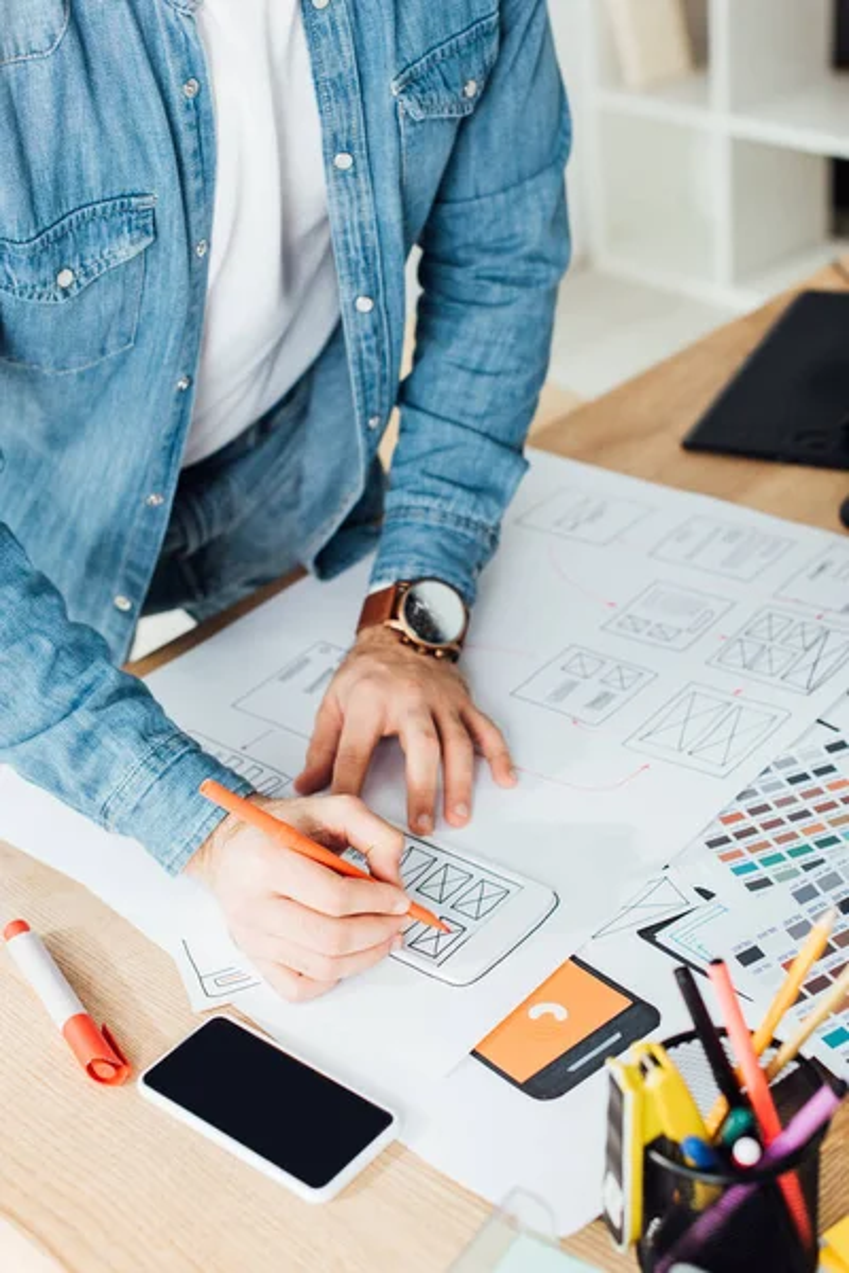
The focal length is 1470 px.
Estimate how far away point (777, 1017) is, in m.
0.699
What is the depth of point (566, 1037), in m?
0.866
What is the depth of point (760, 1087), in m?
0.678
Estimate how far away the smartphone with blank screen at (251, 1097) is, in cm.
84.2
